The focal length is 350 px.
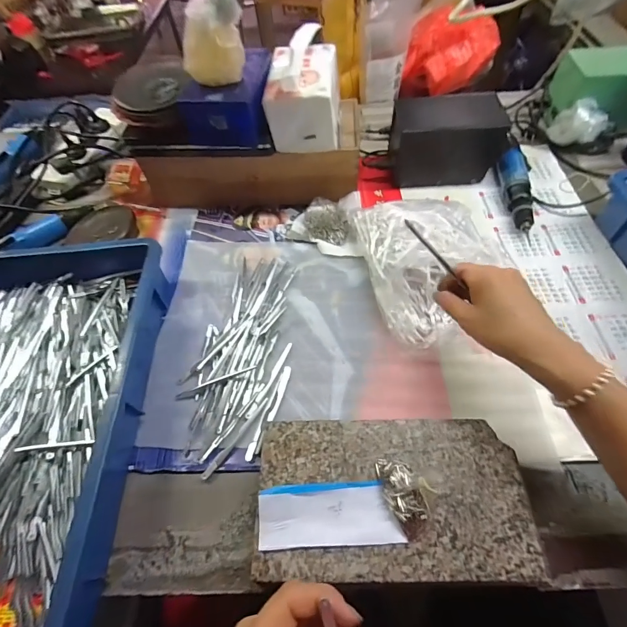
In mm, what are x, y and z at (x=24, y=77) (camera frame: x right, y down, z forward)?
(-1078, -878, 1295)

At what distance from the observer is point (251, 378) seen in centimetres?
41.7

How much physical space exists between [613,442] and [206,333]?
42.5cm

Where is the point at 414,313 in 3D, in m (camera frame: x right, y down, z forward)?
(0.129, 0.000, 0.443)

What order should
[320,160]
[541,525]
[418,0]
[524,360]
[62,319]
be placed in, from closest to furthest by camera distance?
[524,360] → [541,525] → [62,319] → [320,160] → [418,0]

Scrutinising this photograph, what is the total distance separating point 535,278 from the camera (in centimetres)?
48.0

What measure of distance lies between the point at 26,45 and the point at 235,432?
1.71 meters

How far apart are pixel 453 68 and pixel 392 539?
0.81m

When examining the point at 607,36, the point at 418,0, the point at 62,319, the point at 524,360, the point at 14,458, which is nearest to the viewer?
the point at 524,360

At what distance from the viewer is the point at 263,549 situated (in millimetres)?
300

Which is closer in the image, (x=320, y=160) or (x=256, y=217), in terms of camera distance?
(x=320, y=160)

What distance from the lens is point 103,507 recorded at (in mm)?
307

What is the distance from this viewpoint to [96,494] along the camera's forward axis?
0.976 ft

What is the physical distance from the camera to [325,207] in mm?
499

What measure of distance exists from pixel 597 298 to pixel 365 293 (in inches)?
11.98

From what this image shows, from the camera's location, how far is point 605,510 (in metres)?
0.32

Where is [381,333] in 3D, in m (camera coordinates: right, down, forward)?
(0.087, 0.026, 0.440)

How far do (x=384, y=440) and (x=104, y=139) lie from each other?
29.10 inches

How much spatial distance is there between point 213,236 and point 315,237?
0.17m

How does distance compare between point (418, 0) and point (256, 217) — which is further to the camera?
point (418, 0)

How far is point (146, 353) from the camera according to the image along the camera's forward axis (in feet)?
1.39

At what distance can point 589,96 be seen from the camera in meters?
0.59

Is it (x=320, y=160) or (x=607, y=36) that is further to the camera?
(x=607, y=36)
